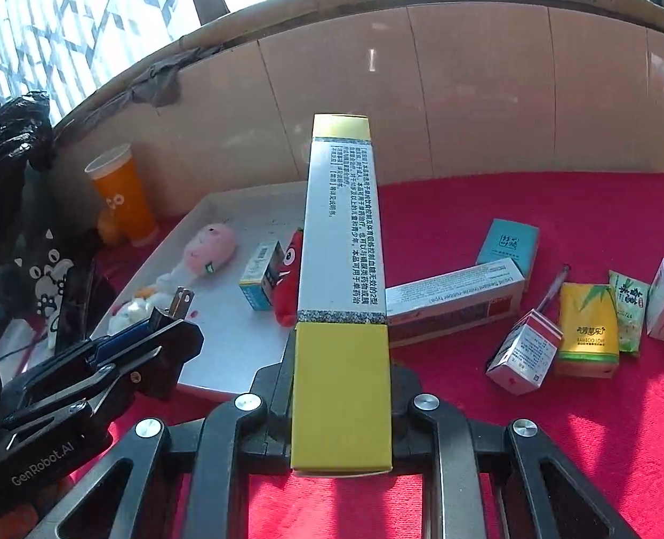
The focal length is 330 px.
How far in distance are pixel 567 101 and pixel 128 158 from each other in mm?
664

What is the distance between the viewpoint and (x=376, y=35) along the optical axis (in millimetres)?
333

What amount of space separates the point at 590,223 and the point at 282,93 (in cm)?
42.9

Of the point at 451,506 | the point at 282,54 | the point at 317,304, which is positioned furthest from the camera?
the point at 282,54

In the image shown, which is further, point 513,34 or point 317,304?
point 513,34

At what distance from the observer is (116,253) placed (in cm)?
51.4

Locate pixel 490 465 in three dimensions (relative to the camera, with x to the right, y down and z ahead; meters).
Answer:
(0.039, 0.049, 0.064)

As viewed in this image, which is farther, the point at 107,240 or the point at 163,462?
the point at 107,240

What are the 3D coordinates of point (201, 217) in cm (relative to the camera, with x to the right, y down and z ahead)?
(-20.4, -8.1, 48.2)

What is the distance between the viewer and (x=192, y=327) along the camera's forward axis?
5.72 inches

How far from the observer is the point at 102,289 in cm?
39.2

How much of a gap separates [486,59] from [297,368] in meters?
0.439

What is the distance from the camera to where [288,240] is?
0.410 meters

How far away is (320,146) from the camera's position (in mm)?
103

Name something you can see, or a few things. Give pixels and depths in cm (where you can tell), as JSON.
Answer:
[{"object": "red table", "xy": [605, 421]}, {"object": "yellow medicine box", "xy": [342, 299], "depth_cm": 7.6}, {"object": "yellow carton", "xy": [587, 323], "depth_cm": 18.5}]

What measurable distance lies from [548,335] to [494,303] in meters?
0.056

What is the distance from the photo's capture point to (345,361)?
2.69 inches

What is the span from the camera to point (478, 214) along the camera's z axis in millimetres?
363
